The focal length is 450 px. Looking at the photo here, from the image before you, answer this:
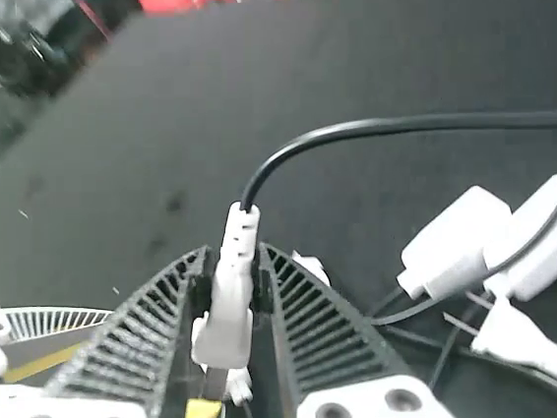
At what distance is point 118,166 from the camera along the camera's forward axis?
47.1cm

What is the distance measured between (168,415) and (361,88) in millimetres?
320

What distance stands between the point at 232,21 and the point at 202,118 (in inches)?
7.90

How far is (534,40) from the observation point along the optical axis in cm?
30.2

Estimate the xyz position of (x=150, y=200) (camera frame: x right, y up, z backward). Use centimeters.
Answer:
(-11.6, 0.8, -40.0)

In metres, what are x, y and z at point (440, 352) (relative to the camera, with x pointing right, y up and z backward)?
(0.073, -0.065, -0.207)

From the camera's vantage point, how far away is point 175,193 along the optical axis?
15.30 inches

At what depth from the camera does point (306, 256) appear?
27.7cm

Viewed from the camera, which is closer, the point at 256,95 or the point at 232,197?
the point at 232,197

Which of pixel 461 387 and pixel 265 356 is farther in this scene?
pixel 265 356

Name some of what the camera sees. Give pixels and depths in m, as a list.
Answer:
- white held plug (223, 316): 0.120 m
- small two-prong plug (530, 342): 0.179 m

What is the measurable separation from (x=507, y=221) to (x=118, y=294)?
266 mm

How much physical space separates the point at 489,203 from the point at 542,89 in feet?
0.368

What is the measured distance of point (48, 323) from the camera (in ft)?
0.634

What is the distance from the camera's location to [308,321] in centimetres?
10.0

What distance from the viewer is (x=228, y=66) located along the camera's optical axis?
499 millimetres

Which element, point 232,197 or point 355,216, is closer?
point 355,216

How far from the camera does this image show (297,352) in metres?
0.091
